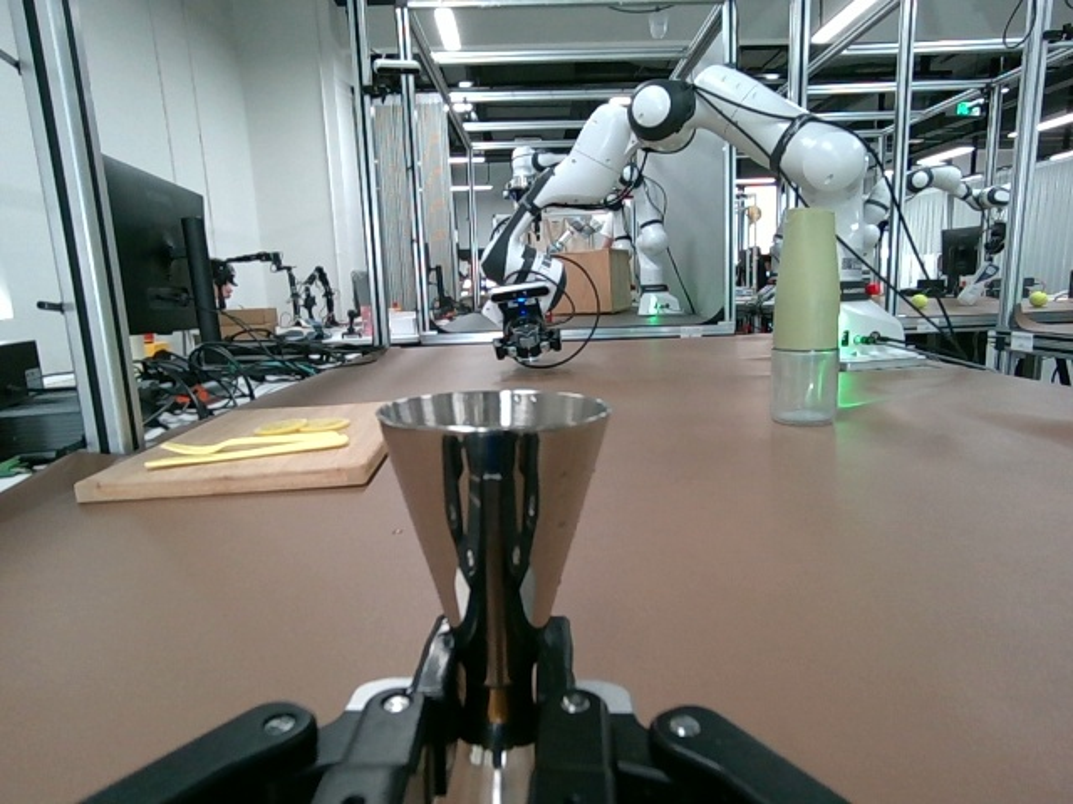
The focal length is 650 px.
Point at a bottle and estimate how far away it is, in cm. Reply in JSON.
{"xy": [810, 288], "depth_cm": 69.0}
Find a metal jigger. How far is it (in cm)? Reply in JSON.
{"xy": [493, 464], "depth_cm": 11.4}
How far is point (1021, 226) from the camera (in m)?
1.781
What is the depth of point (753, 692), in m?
0.259
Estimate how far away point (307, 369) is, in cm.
138.1
